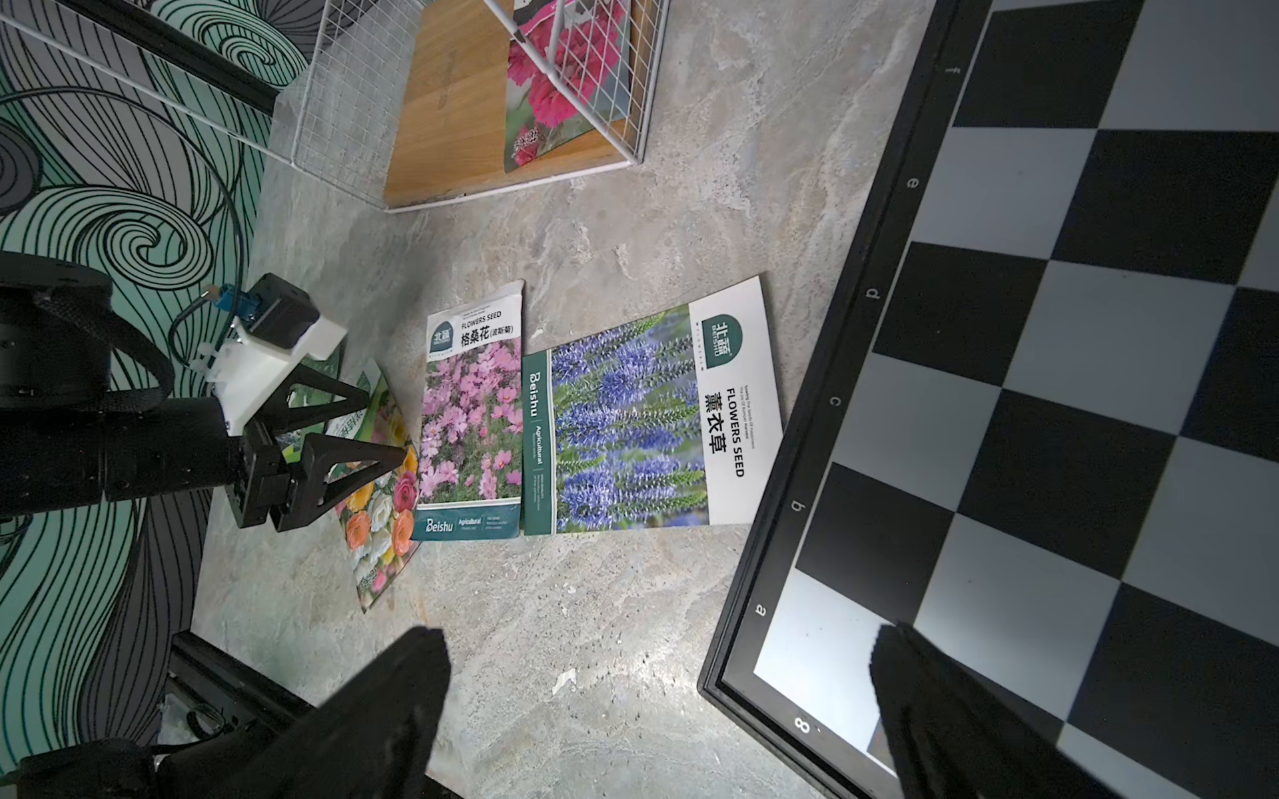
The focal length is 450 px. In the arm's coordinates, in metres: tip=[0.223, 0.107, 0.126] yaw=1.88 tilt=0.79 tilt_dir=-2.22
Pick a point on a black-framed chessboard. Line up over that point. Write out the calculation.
Black-framed chessboard: pixel (1023, 489)
Going straight down, the gripper lands at: (770, 570)
Error right in the image ≈ 0.079 m
Error up in the image ≈ 0.030 m
Image right, in the arm's axes = (cos(yaw), sin(yaw)) = (cos(1.88), sin(1.88)) = (-0.304, 0.953)
Image up, in the arm's axes = (-sin(yaw), cos(yaw)) = (-0.953, -0.304)
Move = error right × image right + error up × image up = 0.079 × (-0.304, 0.953) + 0.030 × (-0.953, -0.304) = (-0.053, 0.066) m
New position = tip + move = (0.223, 0.107) + (-0.053, 0.066) = (0.170, 0.173) m
Length of the move = √((-0.053)² + 0.066²) = 0.085 m
Lined up to begin with (within 0.02 m)? 0.085 ≥ 0.02, so no
